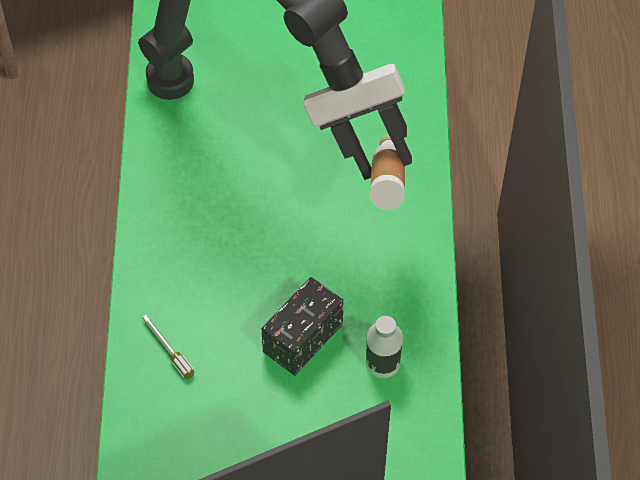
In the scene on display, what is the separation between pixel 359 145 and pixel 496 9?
1540 mm

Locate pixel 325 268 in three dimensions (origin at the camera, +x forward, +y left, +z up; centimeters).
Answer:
(258.8, -0.9, -4.6)

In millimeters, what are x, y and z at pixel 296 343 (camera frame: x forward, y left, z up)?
(2427, 35, -155)

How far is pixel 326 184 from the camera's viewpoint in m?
2.672

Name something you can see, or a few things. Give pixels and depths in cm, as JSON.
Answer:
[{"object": "screwdriver", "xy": [175, 356], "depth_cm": 248.5}]

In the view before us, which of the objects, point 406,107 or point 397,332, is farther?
point 406,107

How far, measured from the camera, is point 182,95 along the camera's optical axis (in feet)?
9.045

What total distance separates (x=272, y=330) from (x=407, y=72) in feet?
1.957

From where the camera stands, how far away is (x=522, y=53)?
3756mm

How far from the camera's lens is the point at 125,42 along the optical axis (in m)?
3.771

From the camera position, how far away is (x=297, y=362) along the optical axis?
2460 mm

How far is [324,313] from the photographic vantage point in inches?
96.61

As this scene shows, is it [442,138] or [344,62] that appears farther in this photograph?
[442,138]

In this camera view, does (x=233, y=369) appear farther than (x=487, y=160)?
No

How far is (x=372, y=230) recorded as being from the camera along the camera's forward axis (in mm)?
2626

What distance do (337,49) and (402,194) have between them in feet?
0.755

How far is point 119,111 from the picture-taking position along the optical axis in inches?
144.43

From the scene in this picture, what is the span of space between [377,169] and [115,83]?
1484 mm
